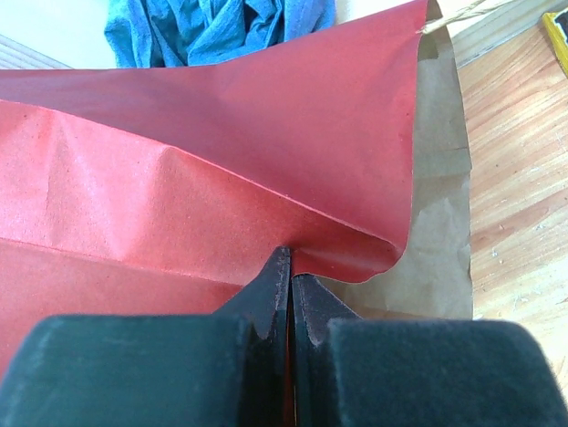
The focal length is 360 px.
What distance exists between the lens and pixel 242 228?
12.9 cm

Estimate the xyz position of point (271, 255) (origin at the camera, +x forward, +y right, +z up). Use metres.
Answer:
(0.135, -0.005, -0.016)

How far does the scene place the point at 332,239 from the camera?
0.427 feet

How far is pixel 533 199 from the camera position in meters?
0.28

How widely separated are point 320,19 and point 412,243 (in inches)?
9.27

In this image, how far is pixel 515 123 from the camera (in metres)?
0.29

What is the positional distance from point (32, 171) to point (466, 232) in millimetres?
297

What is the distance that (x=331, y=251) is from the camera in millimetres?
135

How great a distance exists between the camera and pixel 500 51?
11.94 inches

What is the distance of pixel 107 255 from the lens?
136 mm

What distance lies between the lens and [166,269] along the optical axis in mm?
136

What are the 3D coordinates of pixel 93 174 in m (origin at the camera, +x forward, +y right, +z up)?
(0.133, -0.071, 0.014)

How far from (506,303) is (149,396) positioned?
1.039 ft

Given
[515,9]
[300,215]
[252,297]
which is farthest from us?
[515,9]

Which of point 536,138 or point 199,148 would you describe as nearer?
point 199,148

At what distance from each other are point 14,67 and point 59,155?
259 millimetres

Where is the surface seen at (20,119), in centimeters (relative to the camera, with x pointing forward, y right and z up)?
(13.5, -9.9, 3.6)

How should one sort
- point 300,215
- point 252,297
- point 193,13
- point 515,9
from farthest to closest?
point 193,13, point 515,9, point 300,215, point 252,297

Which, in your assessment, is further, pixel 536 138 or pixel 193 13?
pixel 193 13

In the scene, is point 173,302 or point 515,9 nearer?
point 173,302

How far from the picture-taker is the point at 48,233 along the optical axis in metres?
0.14

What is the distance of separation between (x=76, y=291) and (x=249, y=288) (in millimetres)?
81

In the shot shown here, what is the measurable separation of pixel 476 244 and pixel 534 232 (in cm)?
4.3
